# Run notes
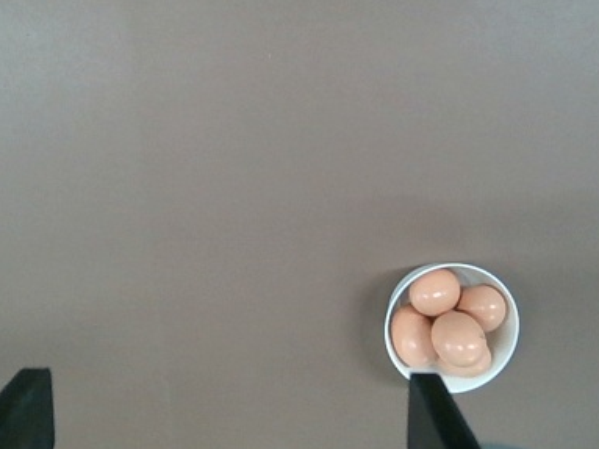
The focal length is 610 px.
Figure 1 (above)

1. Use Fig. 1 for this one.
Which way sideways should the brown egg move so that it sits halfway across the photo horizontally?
left
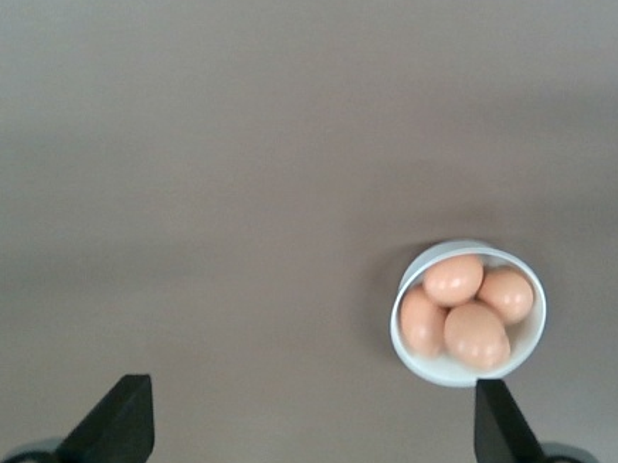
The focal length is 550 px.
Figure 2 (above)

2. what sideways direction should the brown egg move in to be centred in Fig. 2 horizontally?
left
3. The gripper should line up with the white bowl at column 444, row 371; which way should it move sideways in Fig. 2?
right
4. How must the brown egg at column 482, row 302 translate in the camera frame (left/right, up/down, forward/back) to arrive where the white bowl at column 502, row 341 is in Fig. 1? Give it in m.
0.021 to the right / 0.037 down / 0.008 forward
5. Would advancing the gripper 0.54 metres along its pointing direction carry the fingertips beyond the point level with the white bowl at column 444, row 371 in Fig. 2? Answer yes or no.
yes
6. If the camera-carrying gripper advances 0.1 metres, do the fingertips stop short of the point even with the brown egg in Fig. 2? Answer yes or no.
yes
